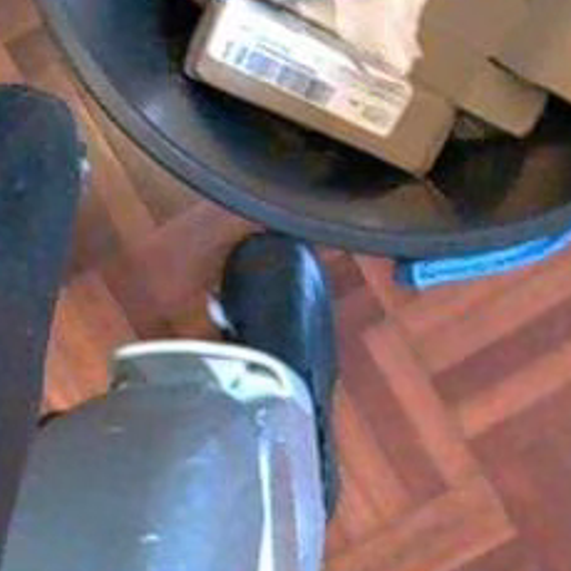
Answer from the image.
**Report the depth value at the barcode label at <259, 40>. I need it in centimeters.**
47.3

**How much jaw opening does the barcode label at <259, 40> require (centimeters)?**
3.3

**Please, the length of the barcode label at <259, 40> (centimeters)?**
9.8

